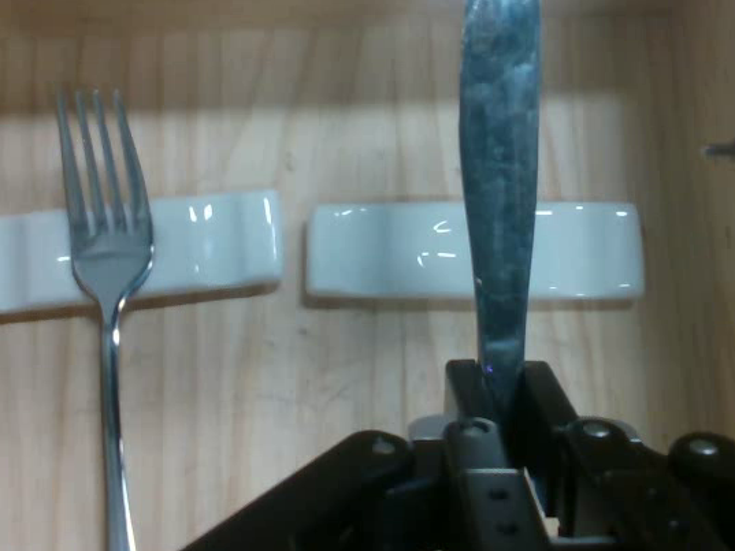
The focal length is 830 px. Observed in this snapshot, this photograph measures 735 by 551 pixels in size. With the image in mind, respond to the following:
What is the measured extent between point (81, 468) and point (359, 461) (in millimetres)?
173

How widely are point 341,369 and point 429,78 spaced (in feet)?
0.355

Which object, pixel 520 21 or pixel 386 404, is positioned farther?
pixel 386 404

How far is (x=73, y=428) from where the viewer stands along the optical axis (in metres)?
0.274

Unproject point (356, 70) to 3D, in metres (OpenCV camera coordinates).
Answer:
(-0.004, -0.074, 0.296)

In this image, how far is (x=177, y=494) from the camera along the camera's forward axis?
27.1cm

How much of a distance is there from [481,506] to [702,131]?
20.7cm

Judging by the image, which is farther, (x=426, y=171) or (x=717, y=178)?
(x=426, y=171)

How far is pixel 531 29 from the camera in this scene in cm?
15.9

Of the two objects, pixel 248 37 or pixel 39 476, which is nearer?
pixel 39 476

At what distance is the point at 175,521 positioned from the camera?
10.62 inches

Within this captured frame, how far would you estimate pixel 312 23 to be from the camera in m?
0.297

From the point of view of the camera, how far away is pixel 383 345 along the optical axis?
27.8 centimetres

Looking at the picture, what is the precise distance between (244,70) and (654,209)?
15.2 cm

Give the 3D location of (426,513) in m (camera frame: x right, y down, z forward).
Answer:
(0.009, 0.038, 0.134)

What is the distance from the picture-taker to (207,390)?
27.6cm

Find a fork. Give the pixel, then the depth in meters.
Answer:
[103,245], 0.272 meters

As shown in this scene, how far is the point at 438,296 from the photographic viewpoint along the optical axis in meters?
0.273
